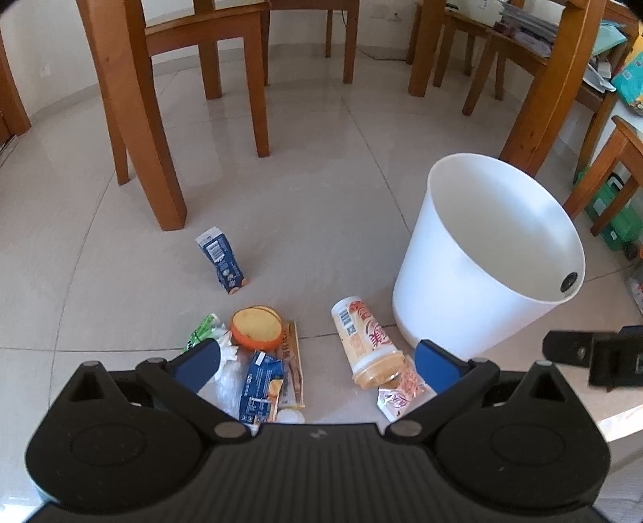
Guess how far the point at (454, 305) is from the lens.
30.6 cm.

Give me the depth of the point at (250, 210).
61.3 cm.

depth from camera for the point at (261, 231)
58.2 cm.

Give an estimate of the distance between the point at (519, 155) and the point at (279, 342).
80.5 cm.

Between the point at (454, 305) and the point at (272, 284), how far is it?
31.0 cm.

